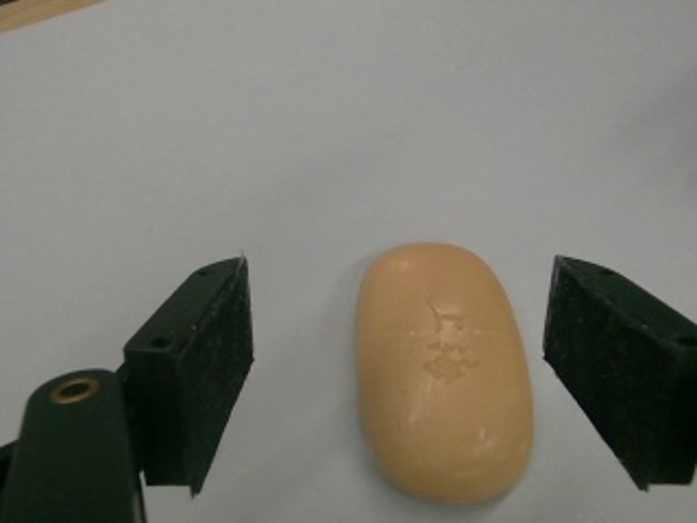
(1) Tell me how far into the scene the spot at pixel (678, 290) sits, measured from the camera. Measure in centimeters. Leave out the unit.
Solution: 19.6
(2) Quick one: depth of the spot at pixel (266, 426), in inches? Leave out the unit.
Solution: 6.4
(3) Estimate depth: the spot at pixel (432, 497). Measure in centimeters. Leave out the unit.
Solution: 14.2
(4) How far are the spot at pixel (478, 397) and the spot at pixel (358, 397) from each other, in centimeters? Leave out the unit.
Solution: 3.9
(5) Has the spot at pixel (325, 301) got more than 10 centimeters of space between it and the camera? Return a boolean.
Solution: true
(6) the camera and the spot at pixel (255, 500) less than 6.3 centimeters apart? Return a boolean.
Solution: false
